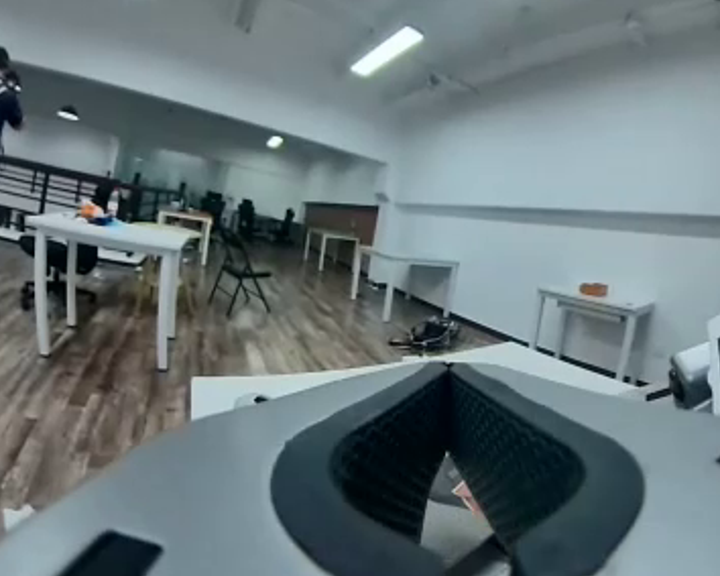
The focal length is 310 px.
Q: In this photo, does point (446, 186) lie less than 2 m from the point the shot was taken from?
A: no
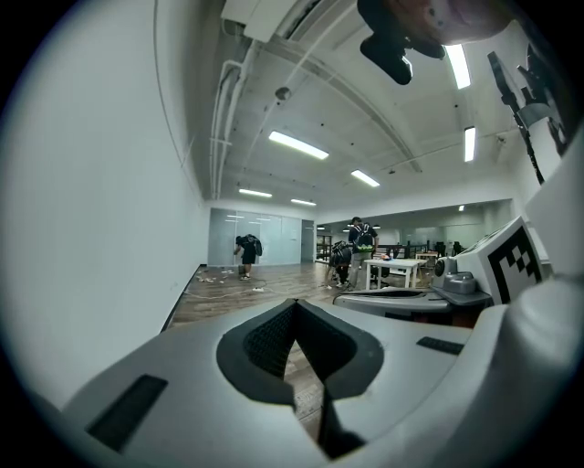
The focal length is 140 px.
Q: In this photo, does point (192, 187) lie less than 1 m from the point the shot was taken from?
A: no
